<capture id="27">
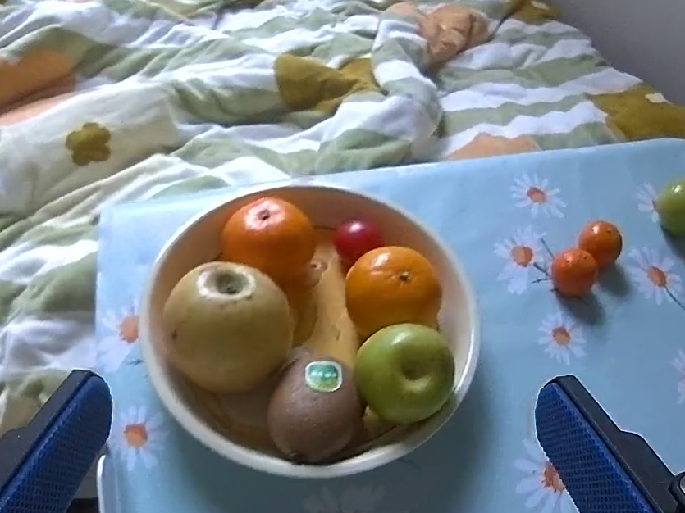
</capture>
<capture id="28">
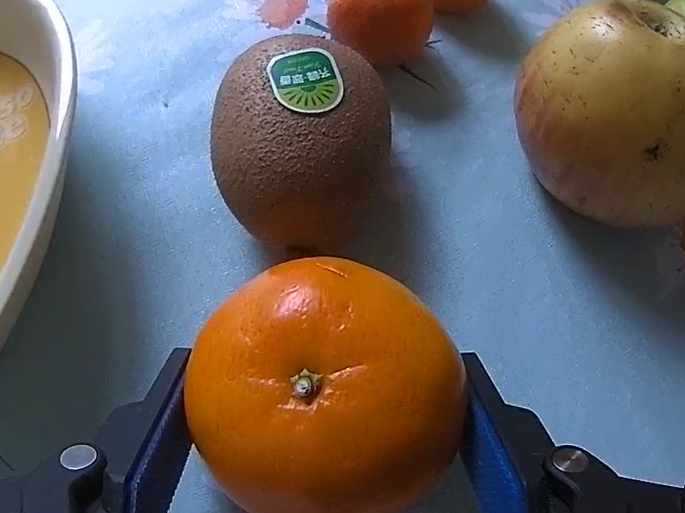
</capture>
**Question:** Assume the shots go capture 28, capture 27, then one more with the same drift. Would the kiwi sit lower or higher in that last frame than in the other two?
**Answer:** Lower.

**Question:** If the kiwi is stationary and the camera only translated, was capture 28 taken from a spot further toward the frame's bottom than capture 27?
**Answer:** Yes.

